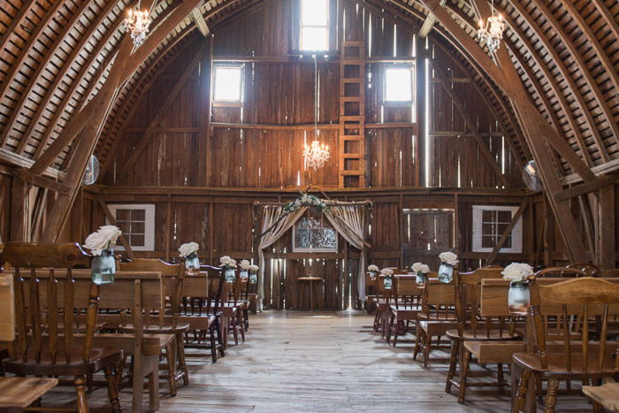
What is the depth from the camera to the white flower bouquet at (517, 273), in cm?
332.4
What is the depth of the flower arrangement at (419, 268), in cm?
600.0
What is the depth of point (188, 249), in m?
5.699
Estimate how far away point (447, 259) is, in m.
5.301
